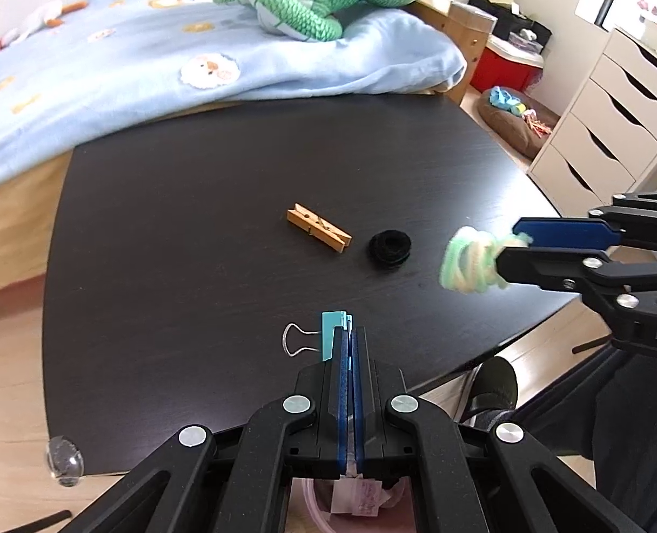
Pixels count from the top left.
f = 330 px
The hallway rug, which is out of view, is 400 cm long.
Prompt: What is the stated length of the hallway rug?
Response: 400 cm

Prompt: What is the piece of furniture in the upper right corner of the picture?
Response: It is a pale chest of drawers with dark, curved handle openings.

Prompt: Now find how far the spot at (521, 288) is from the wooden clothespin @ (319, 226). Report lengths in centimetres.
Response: About 20.8 cm

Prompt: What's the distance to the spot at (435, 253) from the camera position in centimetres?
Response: About 30.1 cm

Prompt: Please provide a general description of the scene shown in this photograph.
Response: Black robotic grippers are working at a dark table on which a few small items rest, with one gripper holding a pastel, fuzzy-looking object. A bed with light blue patterned bedding stands behind the table. A pale chest of drawers is visible to the right, and part of a seated person's leg and shoe can be seen nearby.

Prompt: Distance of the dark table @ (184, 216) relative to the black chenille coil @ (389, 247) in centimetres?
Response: About 19.2 cm

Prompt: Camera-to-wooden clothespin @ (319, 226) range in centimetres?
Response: About 28.6 cm

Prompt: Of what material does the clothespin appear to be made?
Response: Wood, with a metal spring

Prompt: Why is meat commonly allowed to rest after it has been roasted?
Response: Resting allows the juices to redistribute, so that the meat remains moist when it is carved.

